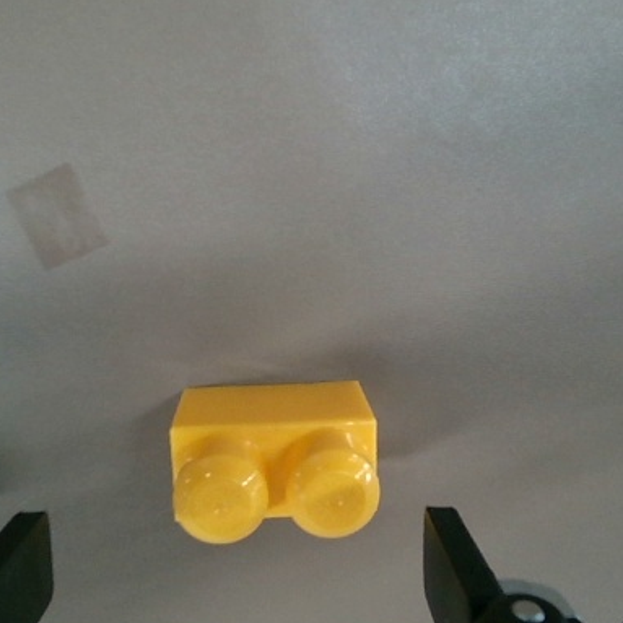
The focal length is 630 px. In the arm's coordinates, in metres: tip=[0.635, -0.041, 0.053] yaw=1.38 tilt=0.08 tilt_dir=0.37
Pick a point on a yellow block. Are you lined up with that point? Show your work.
Yellow block: at (275, 459)
Where the gripper would land: (240, 505)
Error right in the image ~ 0.010 m
Error up in the image ~ 0.006 m
Image right, in the arm's axes = (cos(yaw), sin(yaw)) = (cos(1.38), sin(1.38)) = (0.190, 0.982)
Image up, in the arm's axes = (-sin(yaw), cos(yaw)) = (-0.982, 0.190)
Move = error right * image right + error up * image up = 0.010 * (0.190, 0.982) + 0.006 * (-0.982, 0.190) = (-0.004, 0.011) m
Target = tip + move = (0.635, -0.041) + (-0.004, 0.011) = (0.631, -0.030) m
Distance to move = sqrt((-0.004)**2 + 0.011**2) = 0.012 m
Lined up (within 0.02 m)? 0.012 < 0.02, so yes
